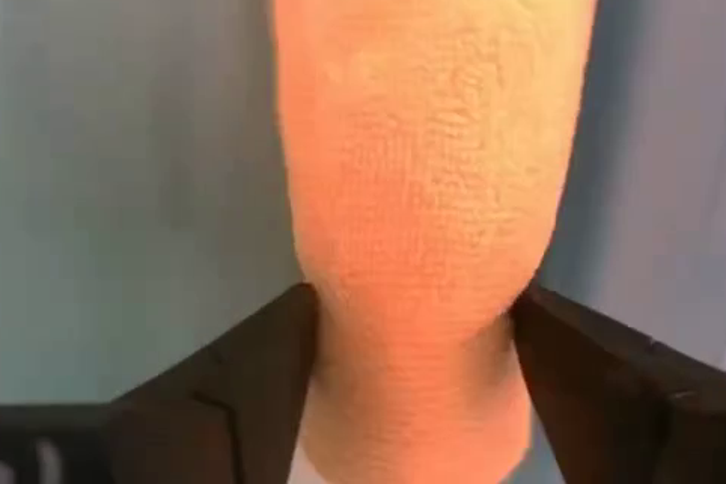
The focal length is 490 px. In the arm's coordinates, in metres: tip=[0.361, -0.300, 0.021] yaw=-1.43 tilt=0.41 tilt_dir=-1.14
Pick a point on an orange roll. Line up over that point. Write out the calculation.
Orange roll: pixel (407, 288)
Going straight down, the gripper lands at: (412, 298)
Gap right in the image ≈ -0.009 m
Gap up in the image ≈ 0.009 m
Image right, in the arm's axes = (cos(yaw), sin(yaw)) = (cos(-1.43), sin(-1.43)) = (0.140, -0.990)
Image up, in the arm's axes = (-sin(yaw), cos(yaw)) = (0.990, 0.140)
Move = gap right × image right + gap up × image up = -0.009 × (0.140, -0.990) + 0.009 × (0.990, 0.140) = (0.008, 0.010) m
Goal = tip + move = (0.361, -0.300) + (0.008, 0.010) = (0.369, -0.290) m
Distance to move = √(0.008² + 0.010²) = 0.013 m
Lined up already (within 0.02 m)? 0.013 < 0.02, so yes
